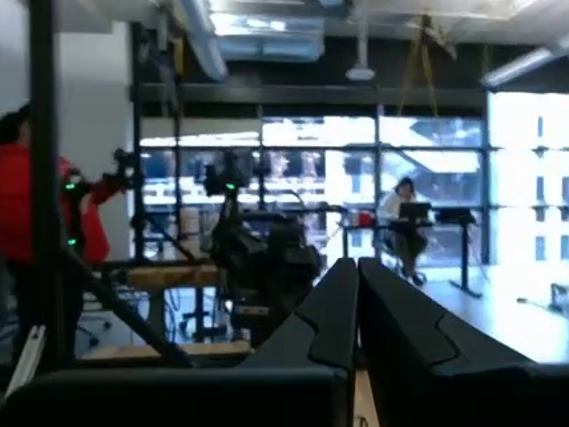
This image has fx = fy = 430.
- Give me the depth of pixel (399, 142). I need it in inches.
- Looks like 177.1 inches.
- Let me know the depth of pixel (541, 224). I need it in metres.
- Looks like 4.476 metres.
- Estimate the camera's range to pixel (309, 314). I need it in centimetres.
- Looks like 7.5 centimetres.
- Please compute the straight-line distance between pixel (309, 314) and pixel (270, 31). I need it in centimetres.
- About 423.3 centimetres, straight-line.
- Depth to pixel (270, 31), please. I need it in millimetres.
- 3957 millimetres, roughly.
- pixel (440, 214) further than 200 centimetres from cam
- yes
